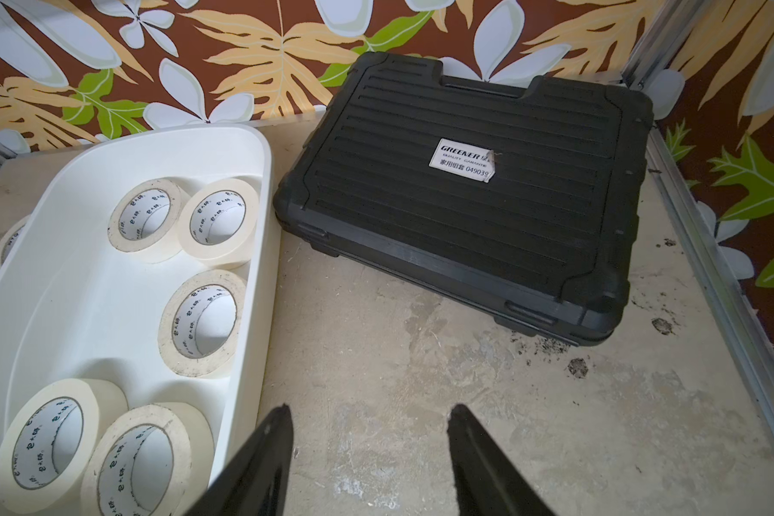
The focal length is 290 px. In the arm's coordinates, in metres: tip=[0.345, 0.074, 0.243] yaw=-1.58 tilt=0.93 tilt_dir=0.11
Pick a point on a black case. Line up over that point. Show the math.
Black case: pixel (469, 214)
Where the gripper would land: (403, 415)
Offset right in the image ≈ 0.079 m
Offset up in the image ≈ 0.169 m
Image right, in the arm's axes = (cos(yaw), sin(yaw)) = (cos(-1.58), sin(-1.58)) = (-0.009, -1.000)
Image up, in the arm's axes = (-sin(yaw), cos(yaw)) = (1.000, -0.009)
Move = offset right * image right + offset up * image up = 0.079 * (-0.009, -1.000) + 0.169 * (1.000, -0.009) = (0.168, -0.081) m
Goal = tip + move = (0.345, 0.074) + (0.168, -0.081) = (0.513, -0.007) m
Length of the move = sqrt(0.168^2 + (-0.081)^2) = 0.187 m
Lined up to begin with (within 0.02 m)? 0.187 >= 0.02, so no
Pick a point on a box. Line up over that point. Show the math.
Box: pixel (263, 232)
Where the gripper would land: (403, 415)
Offset right in the image ≈ -0.133 m
Offset up in the image ≈ 0.160 m
Image right, in the arm's axes = (cos(yaw), sin(yaw)) = (cos(-1.58), sin(-1.58)) = (-0.009, -1.000)
Image up, in the arm's axes = (-sin(yaw), cos(yaw)) = (1.000, -0.009)
Move = offset right * image right + offset up * image up = -0.133 * (-0.009, -1.000) + 0.160 * (1.000, -0.009) = (0.161, 0.132) m
Goal = tip + move = (0.345, 0.074) + (0.161, 0.132) = (0.506, 0.206) m
Length of the move = sqrt(0.161^2 + 0.132^2) = 0.208 m
Lined up to begin with (within 0.02 m)? 0.208 >= 0.02, so no
